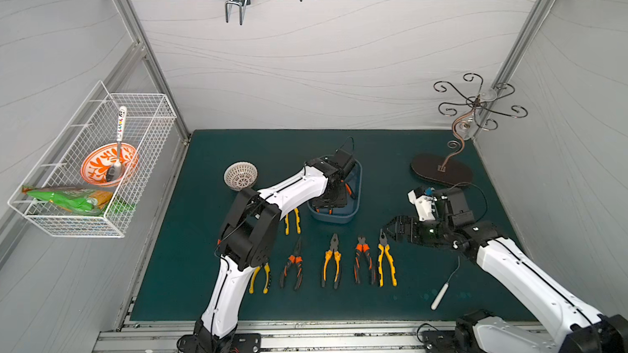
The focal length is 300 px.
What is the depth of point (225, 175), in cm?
104.0
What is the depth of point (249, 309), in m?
0.81
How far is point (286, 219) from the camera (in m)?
0.97
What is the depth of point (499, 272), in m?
0.54
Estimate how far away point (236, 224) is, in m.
0.57
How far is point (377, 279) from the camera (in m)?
0.86
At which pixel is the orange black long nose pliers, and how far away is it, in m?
(292, 259), 0.889 m
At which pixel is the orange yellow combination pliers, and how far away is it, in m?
(334, 250), 0.908 m
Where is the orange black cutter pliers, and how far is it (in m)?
(362, 247), 0.913 m
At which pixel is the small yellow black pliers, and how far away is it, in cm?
(383, 247), 91.4 cm
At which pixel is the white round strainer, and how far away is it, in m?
(241, 176), 1.082 m
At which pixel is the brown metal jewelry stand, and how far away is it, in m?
(428, 167), 1.110 m
